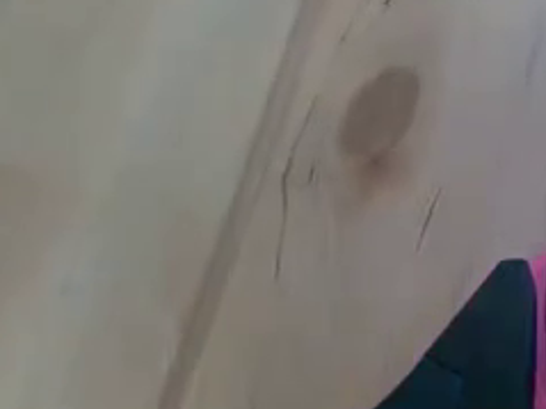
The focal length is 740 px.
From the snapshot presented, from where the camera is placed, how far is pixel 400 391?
0.066 m

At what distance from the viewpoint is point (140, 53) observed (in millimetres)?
196

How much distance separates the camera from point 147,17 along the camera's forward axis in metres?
0.198

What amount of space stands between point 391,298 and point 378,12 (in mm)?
71

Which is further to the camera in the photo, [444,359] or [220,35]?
[220,35]

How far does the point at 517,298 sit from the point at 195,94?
4.81 inches

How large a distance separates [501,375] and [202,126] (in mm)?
132

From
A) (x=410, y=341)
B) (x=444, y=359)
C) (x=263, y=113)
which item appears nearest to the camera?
(x=444, y=359)

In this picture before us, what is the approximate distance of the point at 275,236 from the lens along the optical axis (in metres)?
0.178

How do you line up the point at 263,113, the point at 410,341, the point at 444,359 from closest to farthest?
the point at 444,359 < the point at 410,341 < the point at 263,113

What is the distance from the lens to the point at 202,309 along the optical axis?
17.8 cm

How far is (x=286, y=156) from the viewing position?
0.594 ft

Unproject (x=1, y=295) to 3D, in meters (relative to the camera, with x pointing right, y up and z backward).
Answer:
(-0.060, -0.021, -0.191)

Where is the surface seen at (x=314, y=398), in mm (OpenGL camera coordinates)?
(10, -43, -168)

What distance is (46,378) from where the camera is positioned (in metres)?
0.184

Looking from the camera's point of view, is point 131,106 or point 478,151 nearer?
point 478,151

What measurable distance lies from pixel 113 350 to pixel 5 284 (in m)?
0.031

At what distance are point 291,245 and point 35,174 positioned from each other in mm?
65

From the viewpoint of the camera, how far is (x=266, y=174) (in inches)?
7.14

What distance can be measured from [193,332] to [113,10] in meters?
0.084

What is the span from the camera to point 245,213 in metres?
0.181

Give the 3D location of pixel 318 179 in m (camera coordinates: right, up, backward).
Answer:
(0.011, 0.006, -0.178)
